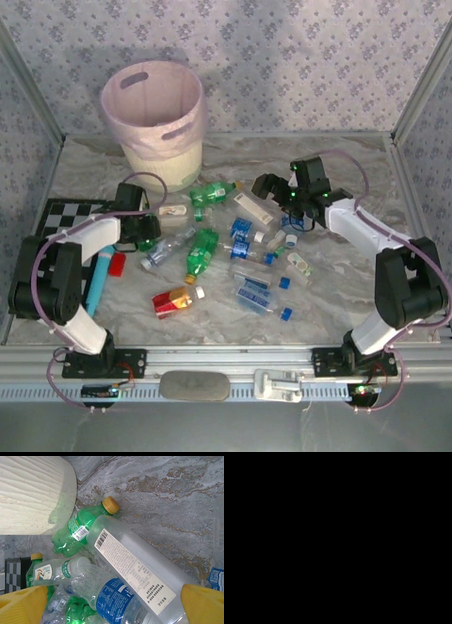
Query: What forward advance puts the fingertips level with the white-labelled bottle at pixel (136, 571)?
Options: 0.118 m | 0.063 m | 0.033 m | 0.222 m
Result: 0.063 m
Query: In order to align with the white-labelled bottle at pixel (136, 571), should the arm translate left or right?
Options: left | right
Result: right
